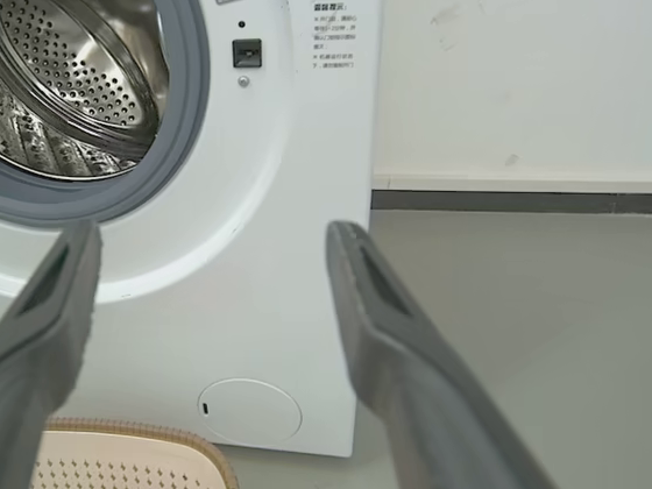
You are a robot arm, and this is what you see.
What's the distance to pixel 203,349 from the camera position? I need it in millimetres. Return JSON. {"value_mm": 590}
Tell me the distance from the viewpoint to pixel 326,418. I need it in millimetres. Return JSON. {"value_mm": 644}
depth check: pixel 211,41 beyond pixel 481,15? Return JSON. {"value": false}
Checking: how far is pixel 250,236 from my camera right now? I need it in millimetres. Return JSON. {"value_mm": 510}
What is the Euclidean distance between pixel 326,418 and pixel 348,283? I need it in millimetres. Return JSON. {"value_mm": 573}
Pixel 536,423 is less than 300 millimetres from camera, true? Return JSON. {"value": false}
